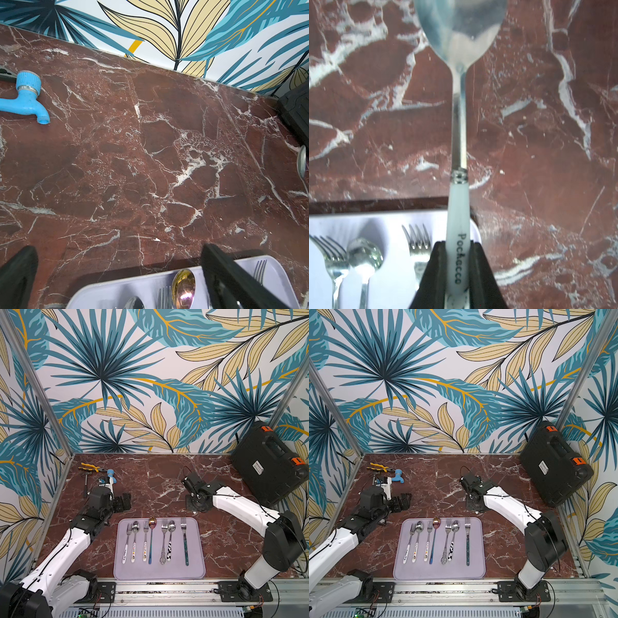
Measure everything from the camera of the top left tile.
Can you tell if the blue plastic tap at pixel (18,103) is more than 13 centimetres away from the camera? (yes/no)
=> yes
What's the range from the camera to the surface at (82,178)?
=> around 26.2 centimetres
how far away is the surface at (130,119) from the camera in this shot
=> around 36.4 centimetres
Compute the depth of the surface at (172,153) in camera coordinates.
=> around 37.9 centimetres
